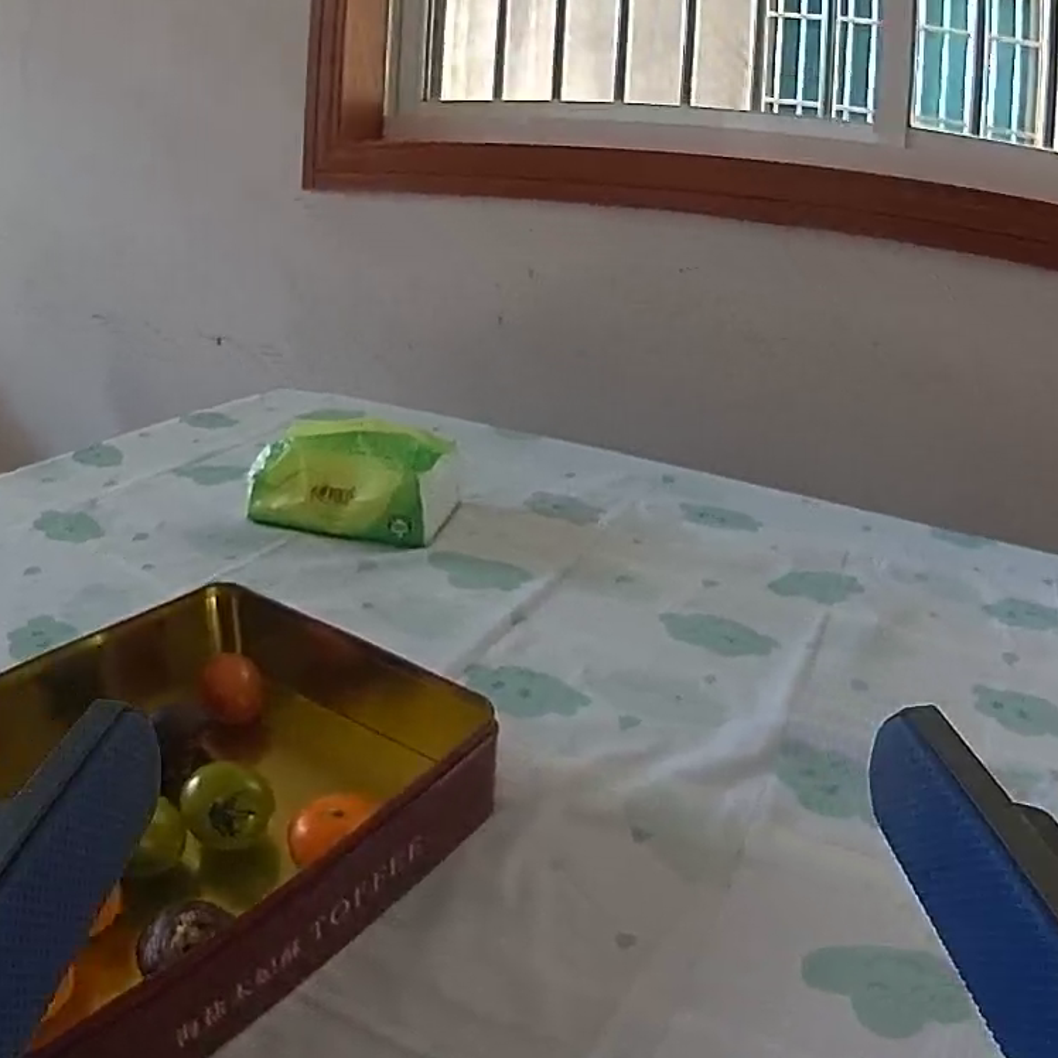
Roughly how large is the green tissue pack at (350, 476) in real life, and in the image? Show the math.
True span ≈ 14.8 cm
Opposite edges: (255, 462), (459, 492)
Span in pixels = √((459 - 255)² + (492 - 462)²) = 206 px
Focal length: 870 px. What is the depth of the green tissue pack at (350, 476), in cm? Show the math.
Distance = focal length × true span / span in pixels = 870 × 14.8 / 206 = 62.5 cm
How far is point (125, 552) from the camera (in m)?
0.55
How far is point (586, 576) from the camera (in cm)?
55.9
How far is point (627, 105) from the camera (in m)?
1.08
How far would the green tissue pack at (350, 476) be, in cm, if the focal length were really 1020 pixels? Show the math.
Distance = focal length × true span / span in pixels = 1020 × 14.8 / 206 = 73.3 cm
